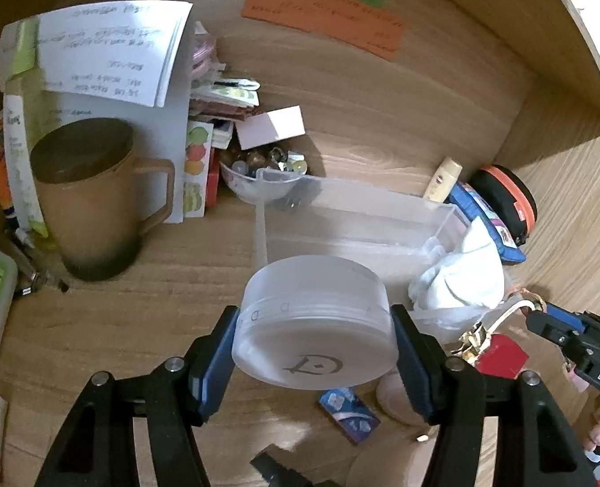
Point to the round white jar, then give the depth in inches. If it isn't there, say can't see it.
316,322, 3.4 inches
